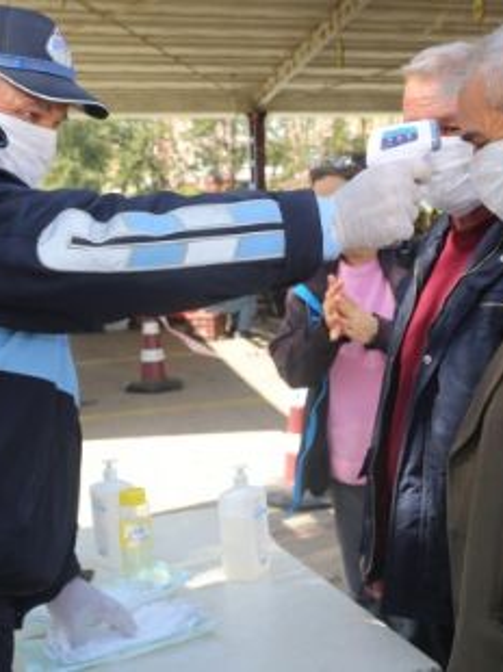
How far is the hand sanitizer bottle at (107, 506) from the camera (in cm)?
226.2
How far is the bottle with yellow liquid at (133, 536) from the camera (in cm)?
223.8
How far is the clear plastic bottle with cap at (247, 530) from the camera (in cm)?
220.3
